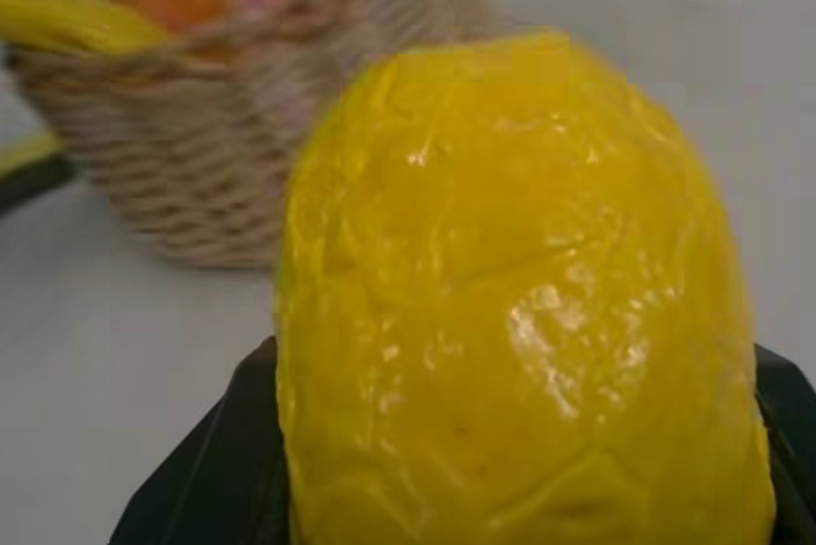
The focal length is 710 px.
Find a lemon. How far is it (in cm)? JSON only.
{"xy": [532, 499], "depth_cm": 5.4}
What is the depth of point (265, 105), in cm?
23.0
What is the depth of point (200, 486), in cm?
6.1
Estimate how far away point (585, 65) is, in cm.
7.2
